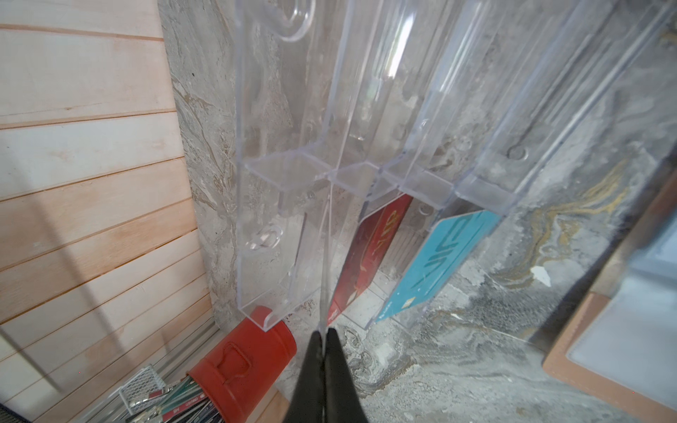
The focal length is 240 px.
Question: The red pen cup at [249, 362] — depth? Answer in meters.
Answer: 0.305 m.

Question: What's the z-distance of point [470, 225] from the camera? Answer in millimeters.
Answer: 126 mm.

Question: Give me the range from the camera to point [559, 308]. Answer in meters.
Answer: 0.137 m.

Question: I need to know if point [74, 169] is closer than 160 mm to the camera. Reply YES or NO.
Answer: NO.

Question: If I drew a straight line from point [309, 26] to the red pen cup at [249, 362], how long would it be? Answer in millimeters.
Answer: 344 mm.

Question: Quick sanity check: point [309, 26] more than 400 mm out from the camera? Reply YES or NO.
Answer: NO.

